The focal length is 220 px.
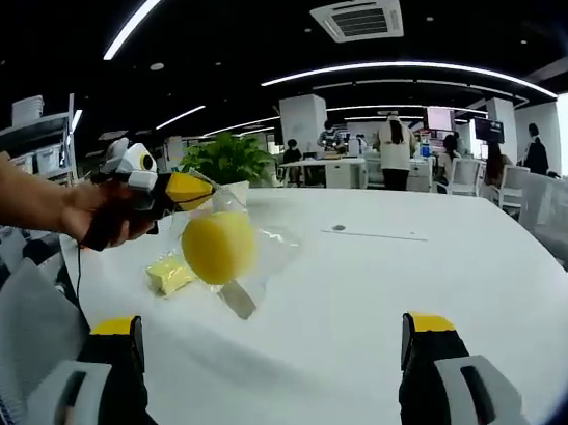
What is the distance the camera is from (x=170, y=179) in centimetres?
20.9

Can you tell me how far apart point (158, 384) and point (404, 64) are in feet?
14.383

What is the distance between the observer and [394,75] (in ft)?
12.196

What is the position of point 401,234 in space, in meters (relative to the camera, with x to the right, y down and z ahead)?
(0.311, 0.056, 0.518)

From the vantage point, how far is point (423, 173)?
2574mm

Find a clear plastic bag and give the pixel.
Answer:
(251, 242)

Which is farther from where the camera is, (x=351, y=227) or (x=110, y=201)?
(x=351, y=227)

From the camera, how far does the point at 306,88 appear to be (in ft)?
16.307

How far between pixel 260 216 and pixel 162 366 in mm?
645

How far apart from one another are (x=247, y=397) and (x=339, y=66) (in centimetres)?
429.2

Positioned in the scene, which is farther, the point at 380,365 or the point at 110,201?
the point at 110,201

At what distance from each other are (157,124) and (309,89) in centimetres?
427.5

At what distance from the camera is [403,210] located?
705 mm

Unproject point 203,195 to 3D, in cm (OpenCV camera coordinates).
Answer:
(-8.4, -1.8, 21.7)

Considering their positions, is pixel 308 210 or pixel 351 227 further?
pixel 308 210

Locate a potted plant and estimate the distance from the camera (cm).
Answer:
(224, 159), 72.8 cm

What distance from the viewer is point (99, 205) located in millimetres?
202

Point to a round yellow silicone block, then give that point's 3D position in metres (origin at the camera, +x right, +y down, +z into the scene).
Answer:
(218, 247), at (-0.059, 0.031, 0.189)

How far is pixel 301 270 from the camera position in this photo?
16.53 inches

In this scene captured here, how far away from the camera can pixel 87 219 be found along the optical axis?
7.70 inches

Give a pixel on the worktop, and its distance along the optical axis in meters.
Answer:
(375, 288), 0.331 meters
